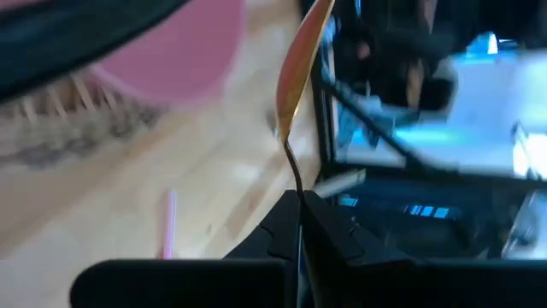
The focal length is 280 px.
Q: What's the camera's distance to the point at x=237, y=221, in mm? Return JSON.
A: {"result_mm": 375}
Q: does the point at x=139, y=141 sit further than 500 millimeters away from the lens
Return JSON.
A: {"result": false}
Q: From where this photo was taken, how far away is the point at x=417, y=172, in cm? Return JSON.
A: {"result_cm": 61.5}
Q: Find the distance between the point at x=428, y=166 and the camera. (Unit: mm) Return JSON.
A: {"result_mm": 601}
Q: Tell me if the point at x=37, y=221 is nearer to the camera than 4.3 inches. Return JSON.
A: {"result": false}
